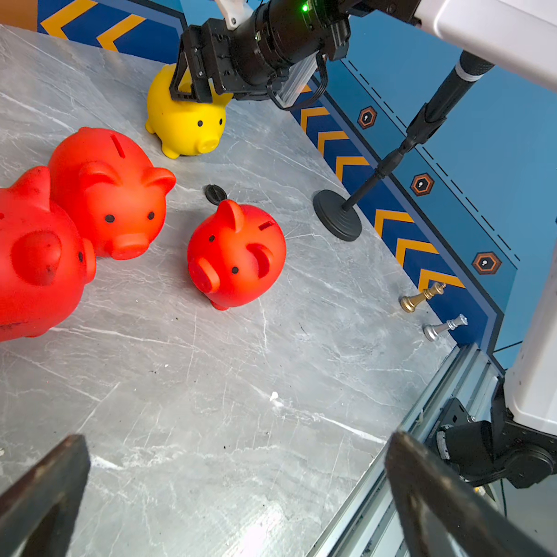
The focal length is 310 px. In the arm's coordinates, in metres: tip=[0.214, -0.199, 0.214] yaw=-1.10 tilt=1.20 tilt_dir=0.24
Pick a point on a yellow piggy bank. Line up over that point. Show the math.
Yellow piggy bank: pixel (185, 119)
Going straight down, the gripper lands at: (105, 501)
Offset right in the picture ≈ -0.013 m (measured parallel to the ground, though from here the point appears right of the landing spot)
Offset up in the picture ≈ 0.382 m
Picture right, in the arm's axes = (cos(yaw), sin(yaw)) = (cos(-1.10), sin(-1.10)) = (0.454, -0.891)
Picture up, in the arm's axes = (-sin(yaw), cos(yaw)) = (0.891, 0.454)
Move = offset right · picture right + offset up · picture up = -0.013 · (0.454, -0.891) + 0.382 · (0.891, 0.454) = (0.334, 0.185) m
New position = tip + move = (0.214, -0.199) + (0.334, 0.185) = (0.548, -0.014) m
Distance to move = √(0.334² + 0.185²) = 0.382 m
Lined up already (within 0.02 m)? 0.382 ≥ 0.02, so no
